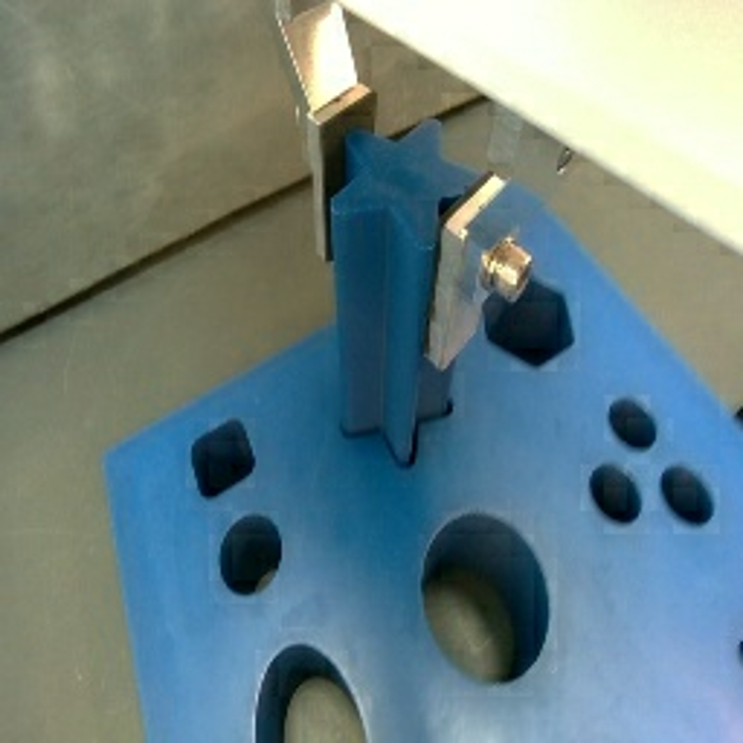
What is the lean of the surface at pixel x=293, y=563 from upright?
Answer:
89°
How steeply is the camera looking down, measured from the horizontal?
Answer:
54°
